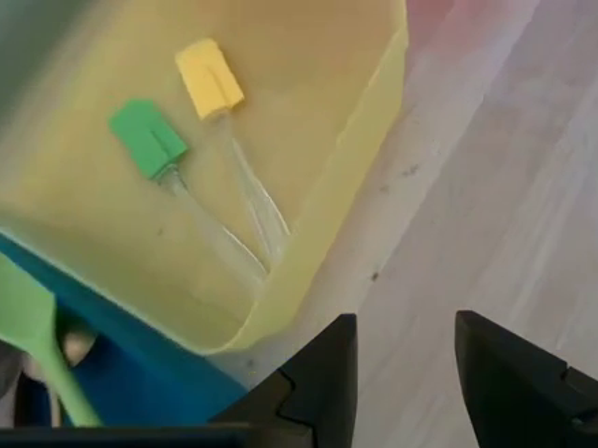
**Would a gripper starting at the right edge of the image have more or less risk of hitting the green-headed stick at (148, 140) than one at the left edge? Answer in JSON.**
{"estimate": "less"}

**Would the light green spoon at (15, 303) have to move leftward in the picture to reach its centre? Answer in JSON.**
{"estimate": "no"}

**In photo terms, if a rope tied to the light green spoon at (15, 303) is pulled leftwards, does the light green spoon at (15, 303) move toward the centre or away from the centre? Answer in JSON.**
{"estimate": "away from the centre"}

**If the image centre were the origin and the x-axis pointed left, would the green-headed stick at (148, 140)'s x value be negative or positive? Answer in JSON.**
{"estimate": "positive"}

